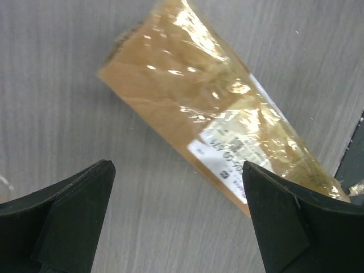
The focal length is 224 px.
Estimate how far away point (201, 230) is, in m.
0.28
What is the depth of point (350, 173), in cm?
27.5
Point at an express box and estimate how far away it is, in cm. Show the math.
Pixel: (211, 114)
Edge pixels: (189, 161), (265, 92)
Size in the image = sqrt((265 - 189)**2 + (161 - 92)**2) = 103 px
Actual size ~ 7.9 cm
Distance = focal length * actual size / size in the image = 224 * 7.9 / 103 = 17.2 cm
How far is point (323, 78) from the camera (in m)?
0.23
